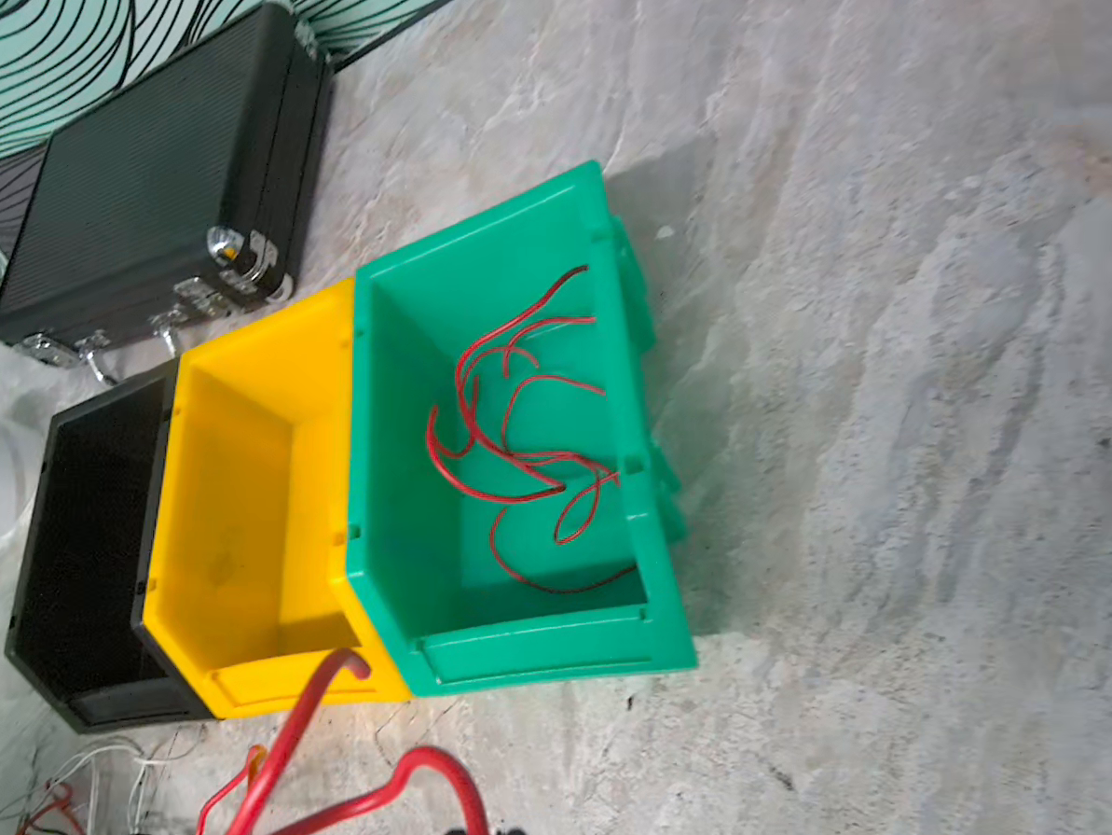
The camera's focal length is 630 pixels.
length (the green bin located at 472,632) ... 0.180 meters
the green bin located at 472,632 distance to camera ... 0.249 meters
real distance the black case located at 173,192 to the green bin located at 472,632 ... 0.374 meters
